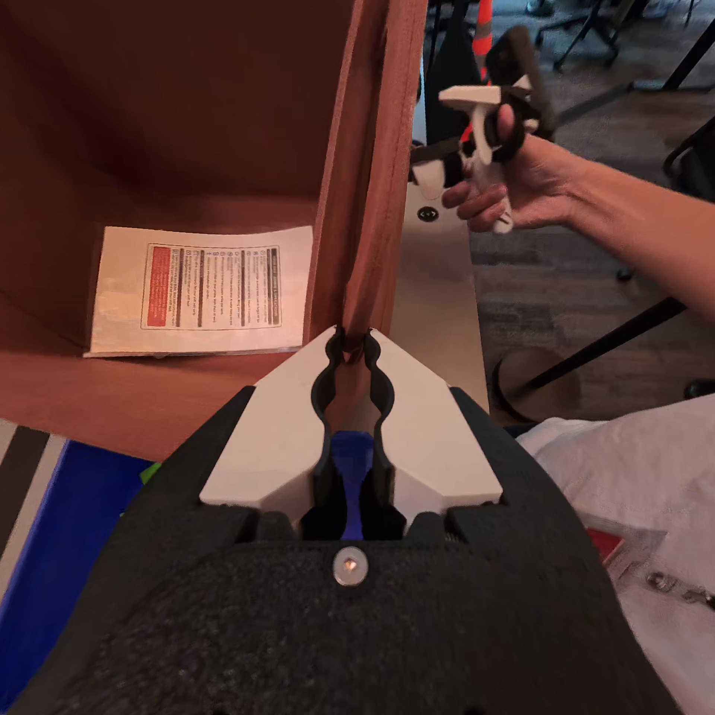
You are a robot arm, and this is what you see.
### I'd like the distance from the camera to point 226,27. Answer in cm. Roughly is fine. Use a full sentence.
Looking through the camera, point 226,27 is about 19cm away.

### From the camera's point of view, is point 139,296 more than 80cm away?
No.

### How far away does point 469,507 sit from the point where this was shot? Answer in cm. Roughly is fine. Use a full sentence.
In this image, the depth of point 469,507 is roughly 6cm.

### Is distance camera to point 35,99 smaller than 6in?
No.

